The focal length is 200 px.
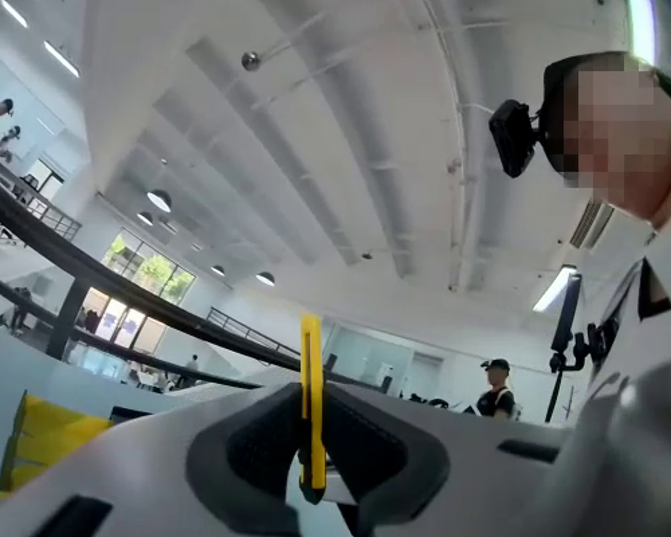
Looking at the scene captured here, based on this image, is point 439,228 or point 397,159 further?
point 439,228

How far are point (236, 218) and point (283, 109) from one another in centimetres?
323.9

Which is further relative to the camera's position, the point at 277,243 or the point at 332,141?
the point at 277,243

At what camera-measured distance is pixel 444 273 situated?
14.108 ft

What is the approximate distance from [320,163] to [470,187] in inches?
87.39

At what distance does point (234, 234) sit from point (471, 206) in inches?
226.62

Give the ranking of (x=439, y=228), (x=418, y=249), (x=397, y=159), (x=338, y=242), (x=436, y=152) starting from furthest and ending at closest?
1. (x=338, y=242)
2. (x=418, y=249)
3. (x=439, y=228)
4. (x=397, y=159)
5. (x=436, y=152)

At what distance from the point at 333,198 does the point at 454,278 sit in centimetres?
301.4

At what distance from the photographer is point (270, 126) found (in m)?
2.769

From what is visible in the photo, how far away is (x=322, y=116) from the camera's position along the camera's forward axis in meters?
2.406

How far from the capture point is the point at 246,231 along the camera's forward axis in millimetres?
5372

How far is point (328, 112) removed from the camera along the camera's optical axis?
2.325 m

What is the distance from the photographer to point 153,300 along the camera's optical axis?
53.3cm

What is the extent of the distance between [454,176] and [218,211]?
5.197 meters

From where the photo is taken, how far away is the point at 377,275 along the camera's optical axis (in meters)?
5.473

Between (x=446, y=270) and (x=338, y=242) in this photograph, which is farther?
(x=338, y=242)

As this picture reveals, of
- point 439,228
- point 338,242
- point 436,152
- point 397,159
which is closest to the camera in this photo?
point 436,152

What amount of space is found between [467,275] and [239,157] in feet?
16.320

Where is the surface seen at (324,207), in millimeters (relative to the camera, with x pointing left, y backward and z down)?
(219, -4080, -1246)

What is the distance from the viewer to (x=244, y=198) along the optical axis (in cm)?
415.1

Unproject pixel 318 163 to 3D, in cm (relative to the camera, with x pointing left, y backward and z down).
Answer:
(24.6, -316.9, -173.3)

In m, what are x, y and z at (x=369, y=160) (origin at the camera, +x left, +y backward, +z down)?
(-0.508, -2.785, -1.552)

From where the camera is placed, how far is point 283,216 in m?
4.627
